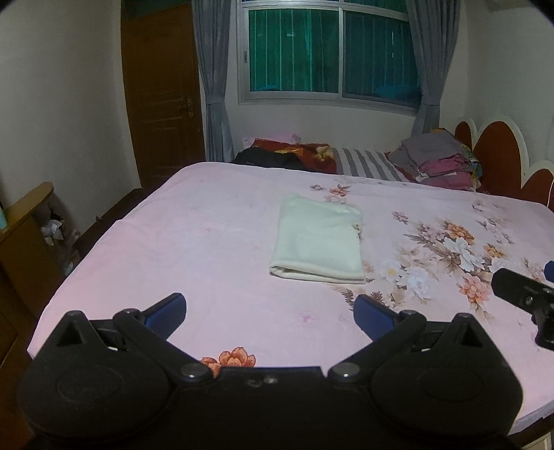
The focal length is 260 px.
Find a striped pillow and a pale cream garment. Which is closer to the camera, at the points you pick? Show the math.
Striped pillow: at (367, 163), depth: about 183.2 cm
Pale cream garment: at (320, 241), depth: about 55.7 cm
Depths: 55.7 < 183.2
Answer: pale cream garment
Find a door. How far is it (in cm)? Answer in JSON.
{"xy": [163, 90], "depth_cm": 198.4}
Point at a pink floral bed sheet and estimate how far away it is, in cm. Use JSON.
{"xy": [208, 242], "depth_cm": 55.7}
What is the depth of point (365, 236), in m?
0.583
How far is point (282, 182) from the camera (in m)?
0.811
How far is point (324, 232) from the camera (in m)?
0.583
